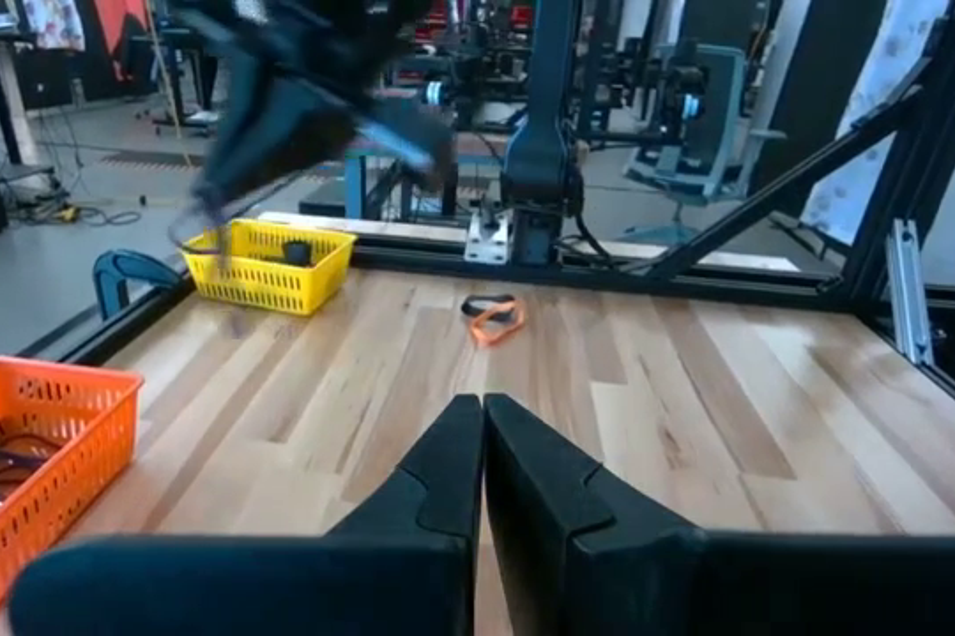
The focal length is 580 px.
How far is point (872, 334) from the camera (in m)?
0.597
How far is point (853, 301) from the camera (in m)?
0.632
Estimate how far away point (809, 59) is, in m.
3.467
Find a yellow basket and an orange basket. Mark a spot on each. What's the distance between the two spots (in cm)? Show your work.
Yellow basket: at (259, 283), depth ≈ 56.3 cm
Orange basket: at (62, 403), depth ≈ 37.3 cm
Offset in the image plane ≈ 11.6 cm
Depth offset = 56.3 - 37.3 = 19.0 cm
Distance = √(offset in the image plane² + depth offset²) = √(11.6² + 19.0²) = 22.3 cm
